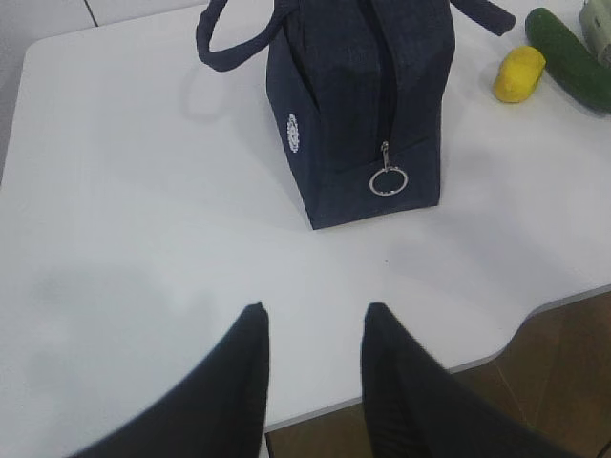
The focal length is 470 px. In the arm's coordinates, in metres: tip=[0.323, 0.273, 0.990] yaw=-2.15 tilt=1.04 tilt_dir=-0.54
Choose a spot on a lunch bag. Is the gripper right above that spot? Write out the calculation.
Lunch bag: at (358, 91)
Spot straight below the gripper: below the image
Gap right in the image ≈ 0.025 m
Gap up in the image ≈ 0.208 m
Image right, in the arm's axes = (cos(yaw), sin(yaw)) = (cos(-2.15), sin(-2.15)) = (-0.547, -0.837)
Image up, in the arm's axes = (-sin(yaw), cos(yaw)) = (0.837, -0.547)
Move = gap right · image right + gap up · image up = 0.025 · (-0.547, -0.837) + 0.208 · (0.837, -0.547) = (0.160, -0.135) m
Goal = tip + move = (0.323, 0.273) + (0.160, -0.135) = (0.483, 0.138) m
Length of the move = √(0.160² + (-0.135)²) = 0.209 m
Lined up (within 0.02 m)? 0.209 ≥ 0.02, so no
